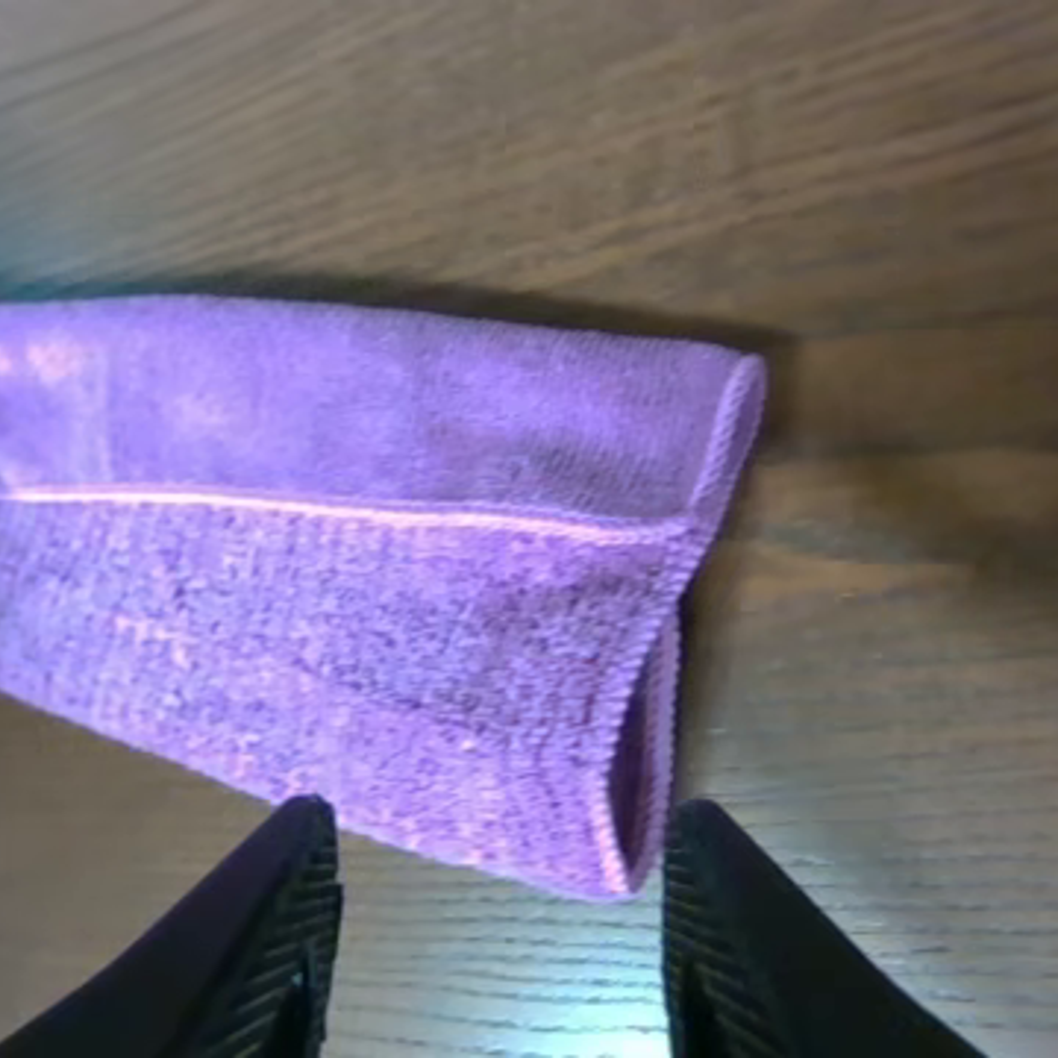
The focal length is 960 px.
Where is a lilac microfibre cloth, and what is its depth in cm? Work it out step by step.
Position in the image: (301, 533)
Endpoints: (186, 764), (294, 303)
Size in the image = sqrt((294 - 186)**2 + (764 - 303)**2) = 473 px
True size ~ 11.5 cm
Depth = focal length * true size / size in the image = 960 * 11.5 / 473 = 23.3 cm
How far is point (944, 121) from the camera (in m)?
0.18
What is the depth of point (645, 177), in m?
0.21
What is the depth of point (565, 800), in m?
0.17
